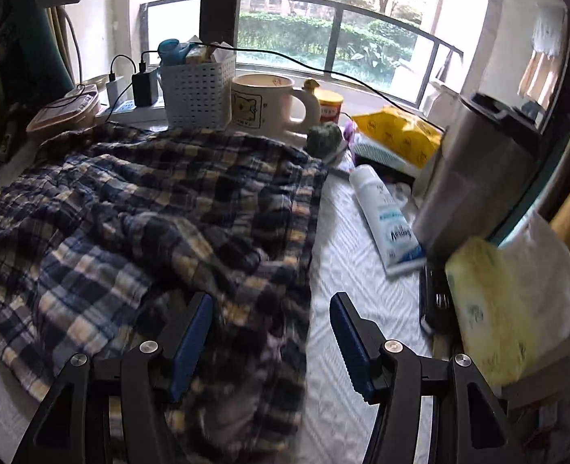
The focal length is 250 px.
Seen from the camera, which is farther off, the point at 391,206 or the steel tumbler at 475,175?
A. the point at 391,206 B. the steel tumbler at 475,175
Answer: A.
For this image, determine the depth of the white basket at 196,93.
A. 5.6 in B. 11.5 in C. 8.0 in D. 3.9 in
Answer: B.
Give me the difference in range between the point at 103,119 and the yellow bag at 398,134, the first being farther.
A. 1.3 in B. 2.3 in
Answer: B.
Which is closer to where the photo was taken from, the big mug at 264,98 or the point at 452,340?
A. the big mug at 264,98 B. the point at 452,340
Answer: B.
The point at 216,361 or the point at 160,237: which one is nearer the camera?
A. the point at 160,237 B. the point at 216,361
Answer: B.
